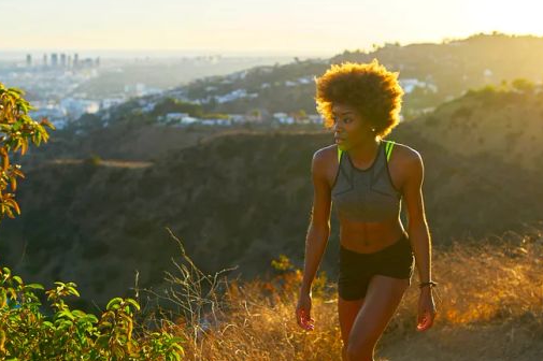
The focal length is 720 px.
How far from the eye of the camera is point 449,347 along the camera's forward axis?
6221 millimetres

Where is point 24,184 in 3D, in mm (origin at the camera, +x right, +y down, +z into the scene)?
(-16238, 246, 46879)

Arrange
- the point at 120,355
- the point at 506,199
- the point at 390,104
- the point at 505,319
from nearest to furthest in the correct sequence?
the point at 120,355
the point at 390,104
the point at 505,319
the point at 506,199

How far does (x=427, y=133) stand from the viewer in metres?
42.7

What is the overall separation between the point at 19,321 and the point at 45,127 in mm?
796

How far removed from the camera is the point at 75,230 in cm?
4010

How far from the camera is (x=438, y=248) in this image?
13842 millimetres

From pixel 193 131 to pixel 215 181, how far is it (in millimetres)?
24988

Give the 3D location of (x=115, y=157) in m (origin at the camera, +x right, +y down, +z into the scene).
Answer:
(-14.20, -2.11, 65.21)

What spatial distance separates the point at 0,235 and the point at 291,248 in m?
17.2

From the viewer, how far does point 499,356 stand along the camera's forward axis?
5.79m

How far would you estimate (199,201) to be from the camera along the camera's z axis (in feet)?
132

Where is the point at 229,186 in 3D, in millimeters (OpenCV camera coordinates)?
(-2410, 340, 41187)

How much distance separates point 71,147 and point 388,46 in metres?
31.5

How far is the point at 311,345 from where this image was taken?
4.86 metres

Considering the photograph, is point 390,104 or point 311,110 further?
point 311,110

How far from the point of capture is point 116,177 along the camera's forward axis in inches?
1748

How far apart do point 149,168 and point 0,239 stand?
975cm

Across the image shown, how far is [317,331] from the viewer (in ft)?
17.0

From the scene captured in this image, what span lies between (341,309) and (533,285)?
3801 millimetres

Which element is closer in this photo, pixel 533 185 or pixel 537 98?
pixel 533 185

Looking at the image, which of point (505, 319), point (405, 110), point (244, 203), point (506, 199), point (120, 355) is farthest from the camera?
point (405, 110)

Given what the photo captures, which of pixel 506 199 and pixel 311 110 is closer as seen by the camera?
pixel 506 199
